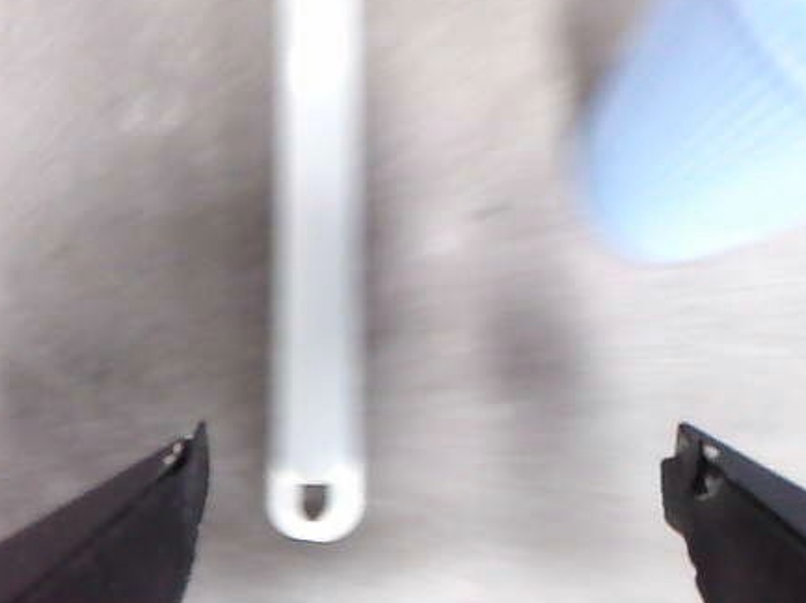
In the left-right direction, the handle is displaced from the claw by 3 centimeters to the left.
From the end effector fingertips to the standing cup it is 10 centimeters.
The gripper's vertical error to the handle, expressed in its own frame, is 1 centimeter up.
